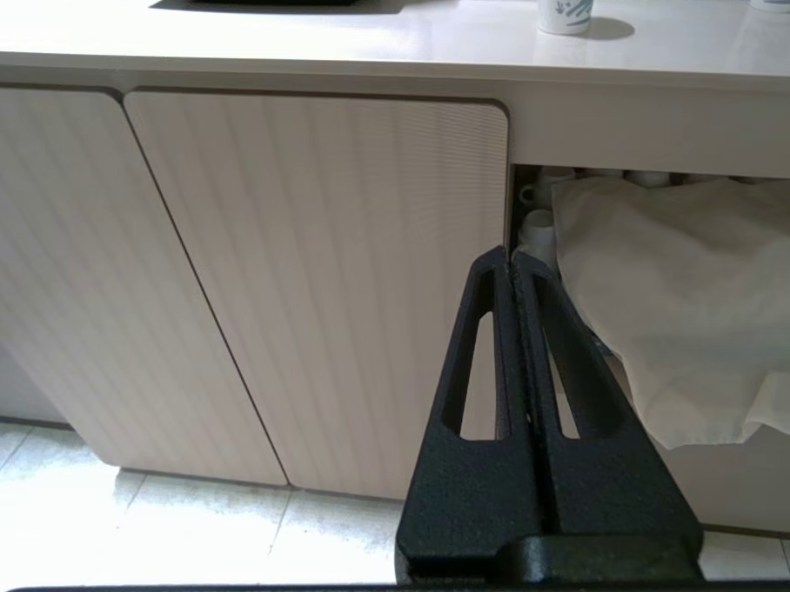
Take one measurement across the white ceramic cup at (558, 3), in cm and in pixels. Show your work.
Real size ≈ 5.4 cm
Edges: (538, 3), (592, 3)
Size in the image = 592 − 538 = 54 px
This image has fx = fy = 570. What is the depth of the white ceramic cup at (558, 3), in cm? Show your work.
Distance from the camera = focal length × real size ÷ size in the image = 570 × 5.4 ÷ 54 = 57.0 cm
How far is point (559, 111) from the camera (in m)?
0.55
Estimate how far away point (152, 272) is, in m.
0.77
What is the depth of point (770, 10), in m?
0.64
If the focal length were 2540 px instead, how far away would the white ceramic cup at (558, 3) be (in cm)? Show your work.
Distance from the camera = focal length × real size ÷ size in the image = 2540 × 5.4 ÷ 54 = 254.0 cm
